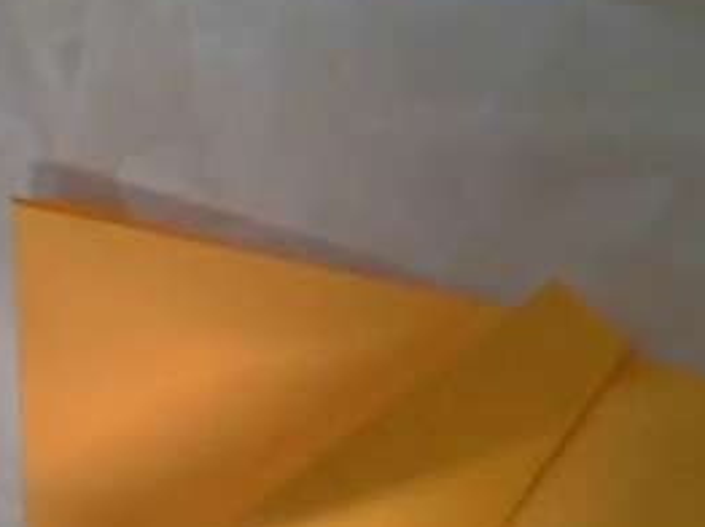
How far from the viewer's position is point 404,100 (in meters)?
0.11

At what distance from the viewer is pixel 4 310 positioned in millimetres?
153

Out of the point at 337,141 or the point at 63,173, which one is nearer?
the point at 337,141

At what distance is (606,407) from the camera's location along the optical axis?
0.10 m

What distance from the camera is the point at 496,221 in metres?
0.10

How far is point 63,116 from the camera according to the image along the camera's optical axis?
13.8 cm

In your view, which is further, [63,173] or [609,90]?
[63,173]

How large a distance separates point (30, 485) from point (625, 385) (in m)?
0.10

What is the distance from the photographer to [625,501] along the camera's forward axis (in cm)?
10.2

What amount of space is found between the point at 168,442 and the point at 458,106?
0.06 meters

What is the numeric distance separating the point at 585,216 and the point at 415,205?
0.02 m

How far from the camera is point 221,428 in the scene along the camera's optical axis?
0.13m

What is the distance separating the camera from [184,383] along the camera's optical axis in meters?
0.13

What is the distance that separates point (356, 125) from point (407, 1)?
0.01 metres

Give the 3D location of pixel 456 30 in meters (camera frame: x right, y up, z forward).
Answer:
(0.009, 0.021, 0.104)

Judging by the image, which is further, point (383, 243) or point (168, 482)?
point (168, 482)

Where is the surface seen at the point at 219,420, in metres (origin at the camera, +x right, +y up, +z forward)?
(-0.016, -0.019, 0.130)

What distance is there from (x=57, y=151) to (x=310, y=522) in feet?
0.20

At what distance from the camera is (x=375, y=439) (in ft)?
0.38

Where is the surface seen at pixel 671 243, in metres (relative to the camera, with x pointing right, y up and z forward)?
(0.026, 0.001, 0.096)
